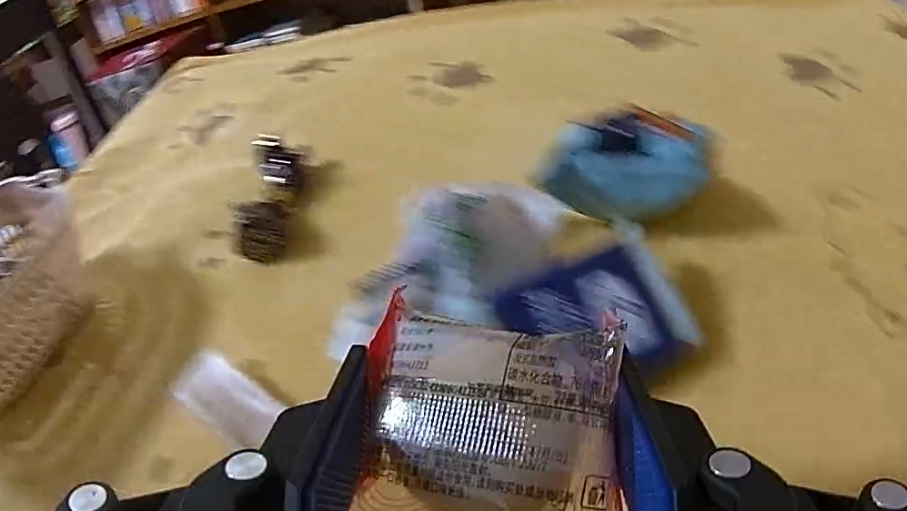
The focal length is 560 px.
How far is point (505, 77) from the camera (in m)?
0.407
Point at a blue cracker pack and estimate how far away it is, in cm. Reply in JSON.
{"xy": [602, 306], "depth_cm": 20.4}
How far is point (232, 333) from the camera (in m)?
0.261
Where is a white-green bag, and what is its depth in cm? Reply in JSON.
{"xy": [475, 233], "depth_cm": 24.2}
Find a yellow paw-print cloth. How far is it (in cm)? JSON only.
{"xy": [857, 342], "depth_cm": 18.7}
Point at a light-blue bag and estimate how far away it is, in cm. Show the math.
Position in the image: (625, 169)
Endpoints: (553, 143), (703, 189)
Span in the image = √((703 − 553)² + (189 − 143)²) = 157 px
Real span ≈ 7.1 cm
Distance = focal length × real span ÷ span in the image = 560 × 7.1 ÷ 157 = 25.3 cm
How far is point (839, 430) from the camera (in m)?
0.163
